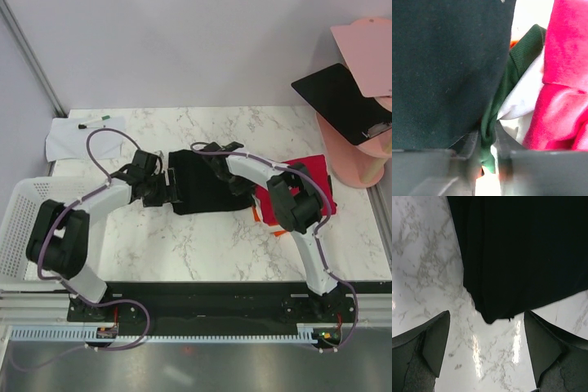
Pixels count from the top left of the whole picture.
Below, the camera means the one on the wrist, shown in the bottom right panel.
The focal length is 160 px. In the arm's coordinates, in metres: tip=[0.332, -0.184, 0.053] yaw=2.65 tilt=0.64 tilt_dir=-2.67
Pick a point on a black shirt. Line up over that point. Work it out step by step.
Black shirt: pixel (531, 249)
Spot straight below the gripper: (472, 298)
Error right in the image ≈ 0.074 m
Error up in the image ≈ 0.053 m
Image right, in the arm's axes = (cos(yaw), sin(yaw)) = (cos(2.65), sin(2.65)) = (-0.882, 0.472)
Image up, in the arm's axes = (-sin(yaw), cos(yaw)) = (-0.472, -0.882)
Move = error right × image right + error up × image up = 0.074 × (-0.882, 0.472) + 0.053 × (-0.472, -0.882) = (-0.090, -0.012) m
Target = tip + move = (0.332, -0.184) + (-0.090, -0.012) = (0.242, -0.196) m
Distance to move = √((-0.090)² + (-0.012)²) = 0.091 m
Already lined up (within 0.02 m)? 0.091 ≥ 0.02, so no
